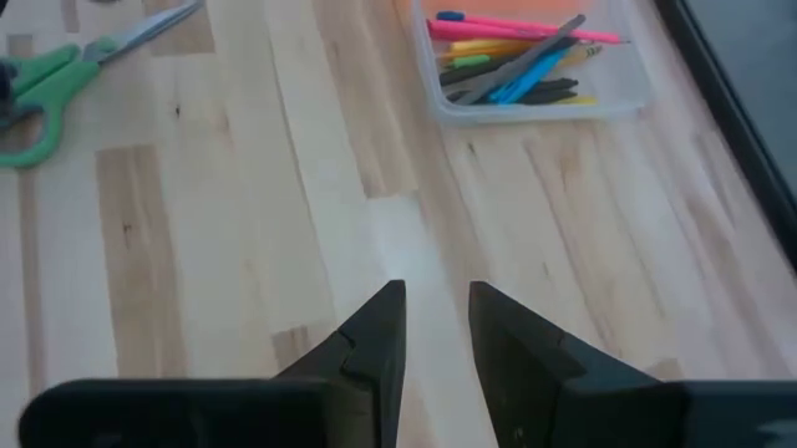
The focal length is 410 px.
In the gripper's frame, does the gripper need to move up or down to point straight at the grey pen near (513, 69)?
To aim directly at the grey pen near (513, 69), the end effector must shift, in its own frame, up.

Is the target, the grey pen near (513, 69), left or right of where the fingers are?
From what I can see, right.

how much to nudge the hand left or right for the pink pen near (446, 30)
About 30 millimeters right.

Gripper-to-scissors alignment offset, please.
The move is 251 millimeters left and 57 millimeters up.

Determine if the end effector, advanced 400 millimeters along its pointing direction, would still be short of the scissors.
no

